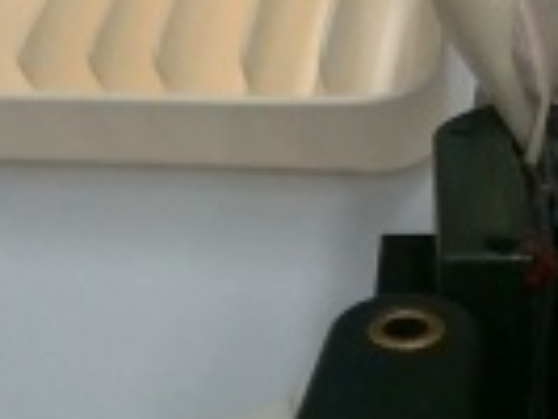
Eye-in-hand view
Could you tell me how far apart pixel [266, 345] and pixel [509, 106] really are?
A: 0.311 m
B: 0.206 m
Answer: B
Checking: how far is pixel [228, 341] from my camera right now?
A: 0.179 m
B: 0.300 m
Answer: B
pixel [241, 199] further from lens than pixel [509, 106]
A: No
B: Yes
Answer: B
